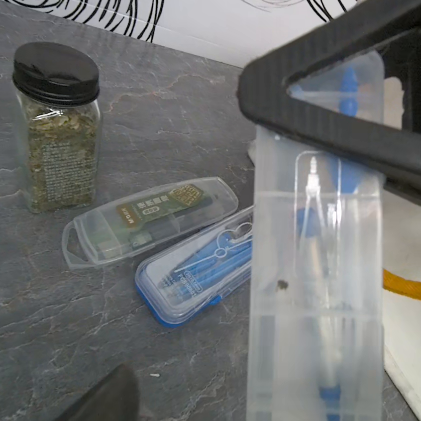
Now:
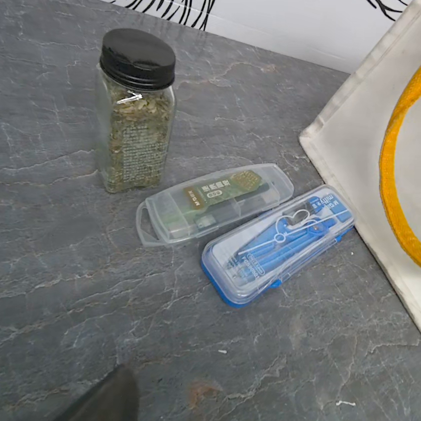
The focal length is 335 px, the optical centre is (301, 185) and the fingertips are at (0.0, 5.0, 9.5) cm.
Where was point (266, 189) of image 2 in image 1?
[208, 204]
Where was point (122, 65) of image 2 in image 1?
[36, 81]
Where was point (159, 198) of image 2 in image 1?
[88, 217]
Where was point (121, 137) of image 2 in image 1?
[41, 154]
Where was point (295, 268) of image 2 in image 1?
[237, 283]
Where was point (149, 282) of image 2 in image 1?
[74, 307]
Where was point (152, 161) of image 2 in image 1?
[80, 179]
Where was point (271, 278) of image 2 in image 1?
[209, 294]
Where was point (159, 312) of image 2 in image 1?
[85, 338]
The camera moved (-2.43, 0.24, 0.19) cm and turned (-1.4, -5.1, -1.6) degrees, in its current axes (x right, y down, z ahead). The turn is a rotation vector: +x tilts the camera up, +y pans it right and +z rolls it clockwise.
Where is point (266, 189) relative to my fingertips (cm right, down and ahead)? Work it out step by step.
Same point in image 1: (208, 204)
Lens distortion: small
With the camera's turn undone = (208, 204) rotated by (1.4, 5.1, 1.6) degrees = (239, 193)
Parallax in x = 239 - 266 = -27 px
Pixels from centre = 239 - 301 = -62 px
Depth = (focal length * move right - pixels from centre * move ahead) / parallax = (335 * (-2.43) - (-62) * 0.19) / (-27) = (-814.05 - (-11.78)) / (-27) = -802.27 / (-27) = 29.7 cm
Right of the camera = (x - centre x) * depth / focal length = (266 - 301) * 29.7 / 335 = -3.1 cm
Down from the camera = (y - centre y) * depth / focal length = (189 - 185) * 29.7 / 335 = 0.4 cm
Offset = (right, down, depth) - fingertips = (-3.1, 0.4, 29.7) - (0.0, 5.0, 9.5) = (-3.1, -4.6, 20.2) cm
Between the fingers? no
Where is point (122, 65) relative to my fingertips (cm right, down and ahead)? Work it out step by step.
Same point in image 1: (36, 81)
Lens distortion: small
With the camera's turn undone = (36, 81) rotated by (1.4, 5.1, 1.6) degrees = (82, 72)
Parallax in x = 82 - 122 = -40 px
Pixels from centre = 82 - 301 = -219 px
Depth = (focal length * move right - pixels from centre * move ahead) / parallax = (335 * (-2.43) - (-219) * 0.19) / (-40) = (-814.05 - (-41.61)) / (-40) = -772.44 / (-40) = 19.3 cm
Right of the camera: about -10.3 cm
Down from the camera: about -6.5 cm
Offset = (right, down, depth) - fingertips = (-10.3, -6.5, 19.3) - (0.0, 5.0, 9.5) = (-10.3, -11.5, 9.8) cm
Between the fingers? no
